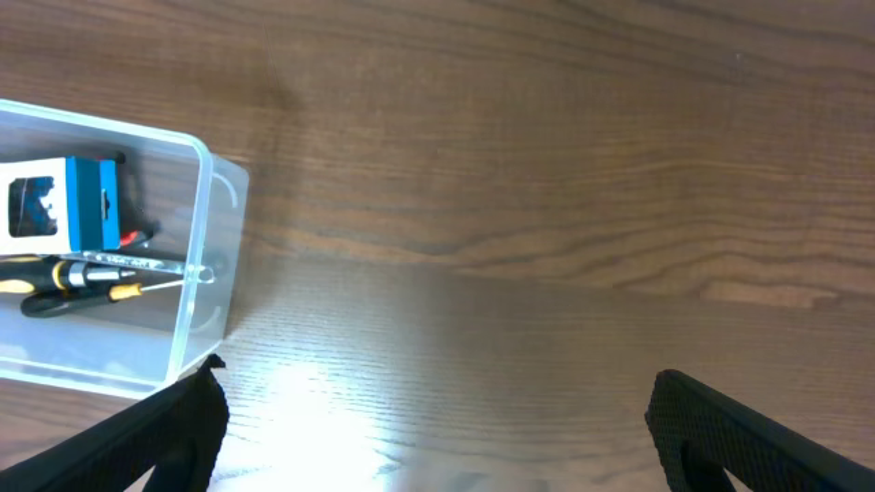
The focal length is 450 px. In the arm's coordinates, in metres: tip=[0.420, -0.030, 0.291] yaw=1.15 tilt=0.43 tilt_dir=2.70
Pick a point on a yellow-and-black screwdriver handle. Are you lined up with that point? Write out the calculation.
Yellow-and-black screwdriver handle: at (32, 274)
Spot straight below the gripper: (431, 284)
Offset right in the picture ≈ -0.334 m
Offset up in the picture ≈ 0.009 m
Picture right, in the arm's axes = (cos(yaw), sin(yaw)) = (cos(1.15), sin(1.15)) = (0.408, 0.913)
Picture up, in the arm's axes = (-sin(yaw), cos(yaw)) = (-0.913, 0.408)
Move = offset right × picture right + offset up × picture up = -0.334 × (0.408, 0.913) + 0.009 × (-0.913, 0.408) = (-0.144, -0.301) m
Goal = tip + move = (0.420, -0.030) + (-0.144, -0.301) = (0.276, -0.331) m
Length of the move = √((-0.144)² + (-0.301)²) = 0.334 m
Lined up (within 0.02 m)? 0.334 ≥ 0.02, so no
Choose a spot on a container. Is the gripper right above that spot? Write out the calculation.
Container: at (116, 349)
Spot straight below the gripper: (431, 284)
Offset right in the picture ≈ -0.287 m
Offset up in the picture ≈ -0.062 m
Picture right, in the arm's axes = (cos(yaw), sin(yaw)) = (cos(1.15), sin(1.15)) = (0.408, 0.913)
Picture up, in the arm's axes = (-sin(yaw), cos(yaw)) = (-0.913, 0.408)
Move = offset right × picture right + offset up × picture up = -0.287 × (0.408, 0.913) + (-0.062) × (-0.913, 0.408) = (-0.060, -0.287) m
Goal = tip + move = (0.420, -0.030) + (-0.060, -0.287) = (0.360, -0.317) m
Length of the move = √((-0.060)² + (-0.287)²) = 0.293 m
Lined up (within 0.02 m)? 0.293 ≥ 0.02, so no
